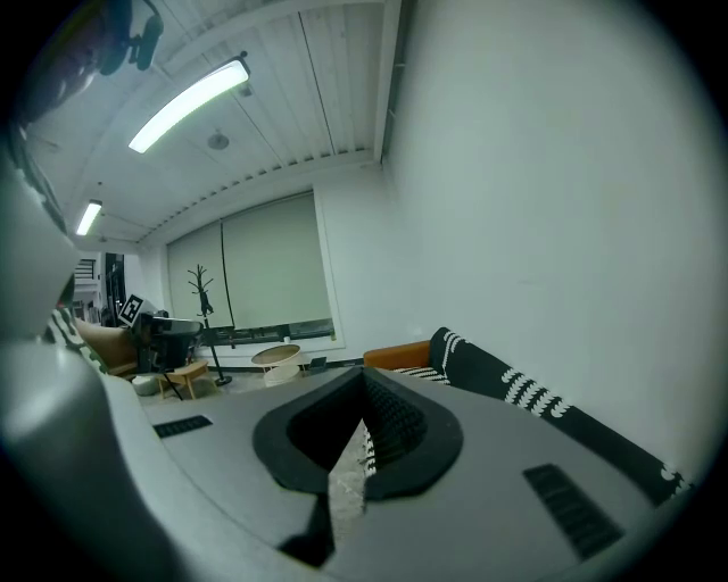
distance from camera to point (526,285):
0.501 meters
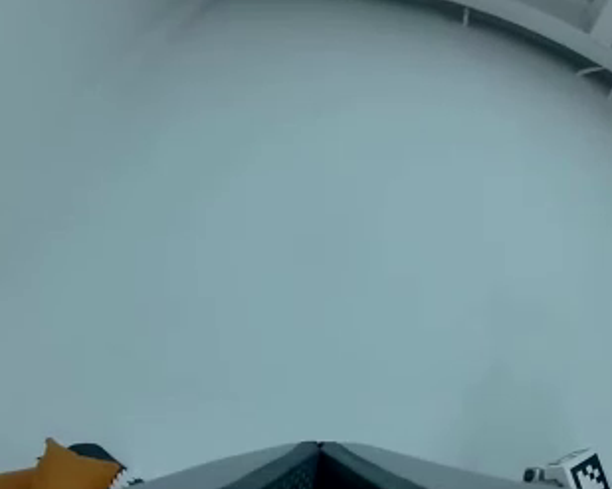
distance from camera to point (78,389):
0.684 meters
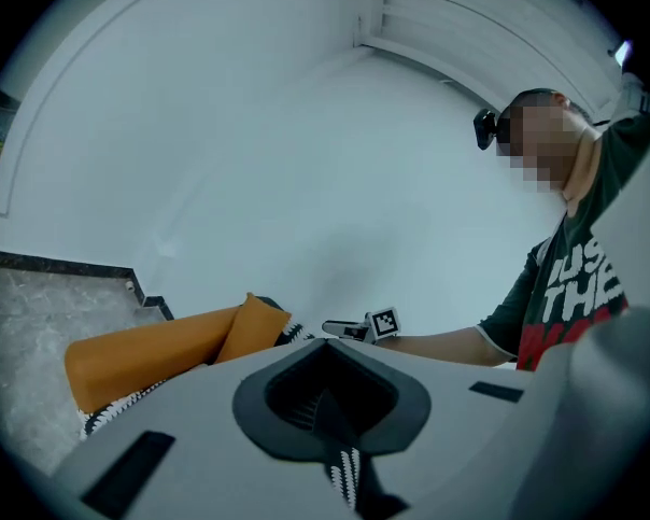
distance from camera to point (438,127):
0.710 meters
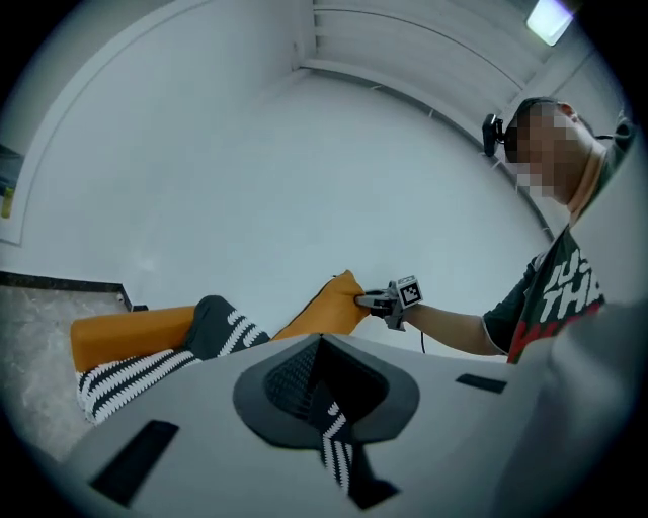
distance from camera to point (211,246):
0.767 meters
